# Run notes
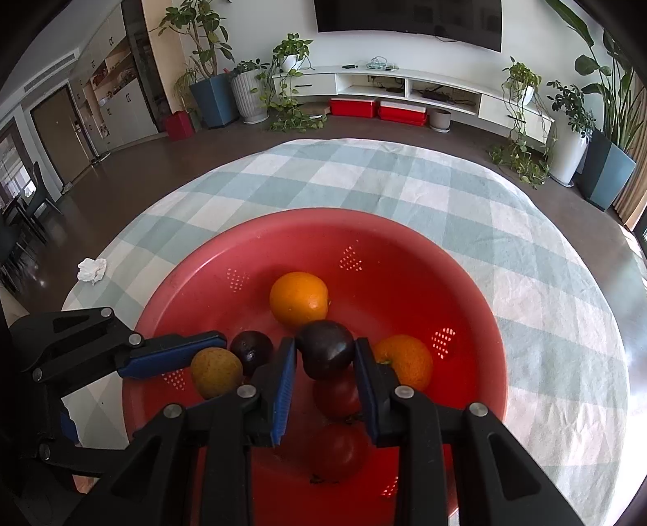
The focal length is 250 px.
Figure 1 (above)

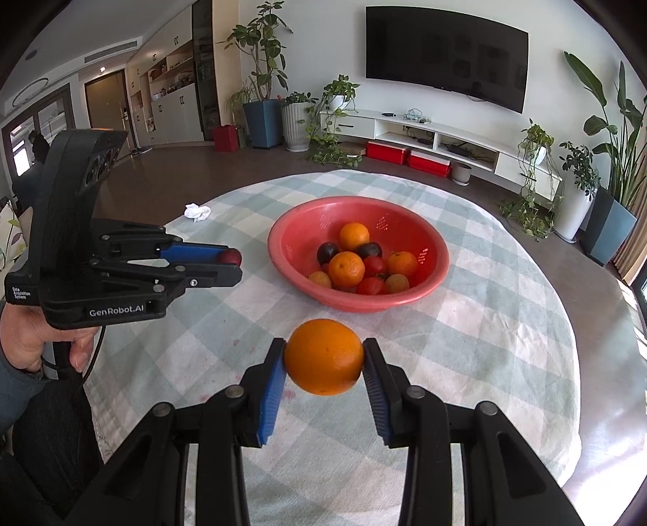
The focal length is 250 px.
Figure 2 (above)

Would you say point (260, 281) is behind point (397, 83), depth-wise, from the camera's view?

no

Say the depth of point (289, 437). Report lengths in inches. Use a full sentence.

Point (289, 437) lies at roughly 6.4 in from the camera.

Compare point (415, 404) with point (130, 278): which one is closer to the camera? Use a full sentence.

Out of point (415, 404) and point (130, 278), closest to the camera is point (415, 404).

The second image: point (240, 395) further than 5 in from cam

no

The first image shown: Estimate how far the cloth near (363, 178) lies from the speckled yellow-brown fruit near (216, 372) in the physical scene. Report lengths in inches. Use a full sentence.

The 3D distance between the speckled yellow-brown fruit near (216, 372) and the cloth near (363, 178) comes to 10.2 in.

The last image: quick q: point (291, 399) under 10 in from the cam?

yes

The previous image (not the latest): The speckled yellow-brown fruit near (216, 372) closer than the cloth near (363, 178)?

yes

